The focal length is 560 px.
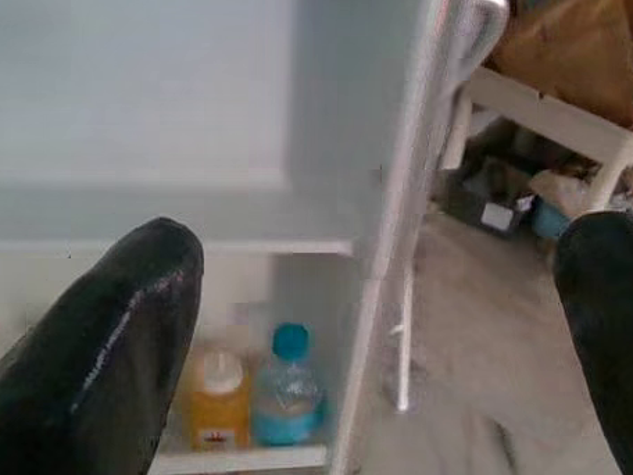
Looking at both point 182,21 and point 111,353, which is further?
point 182,21

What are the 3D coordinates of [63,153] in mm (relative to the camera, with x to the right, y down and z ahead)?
(-161, -53, 361)

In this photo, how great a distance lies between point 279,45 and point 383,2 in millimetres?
79

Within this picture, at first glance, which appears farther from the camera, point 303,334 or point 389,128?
point 303,334

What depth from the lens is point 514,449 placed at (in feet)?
3.094

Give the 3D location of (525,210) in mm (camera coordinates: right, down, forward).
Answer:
(520, -68, 1382)

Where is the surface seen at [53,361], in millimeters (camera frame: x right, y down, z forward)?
(-29, 14, 63)

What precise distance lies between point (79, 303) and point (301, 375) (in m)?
0.393

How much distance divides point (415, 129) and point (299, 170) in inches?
4.33

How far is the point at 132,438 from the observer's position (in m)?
0.074

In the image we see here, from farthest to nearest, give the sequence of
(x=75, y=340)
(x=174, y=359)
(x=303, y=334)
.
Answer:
(x=303, y=334) > (x=174, y=359) > (x=75, y=340)

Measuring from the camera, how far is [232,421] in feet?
1.559

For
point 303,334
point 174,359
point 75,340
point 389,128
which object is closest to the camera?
point 75,340

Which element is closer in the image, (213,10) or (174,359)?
(174,359)

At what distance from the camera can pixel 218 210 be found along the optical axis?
369 mm

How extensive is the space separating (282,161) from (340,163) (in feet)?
0.155

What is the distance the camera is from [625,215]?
0.093m

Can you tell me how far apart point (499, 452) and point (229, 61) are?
0.835 meters

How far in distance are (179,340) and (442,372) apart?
1.029 m

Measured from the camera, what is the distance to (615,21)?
1066 millimetres

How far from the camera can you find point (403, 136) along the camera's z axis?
0.300 metres

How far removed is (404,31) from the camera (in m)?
0.276

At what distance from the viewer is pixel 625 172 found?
4.260ft
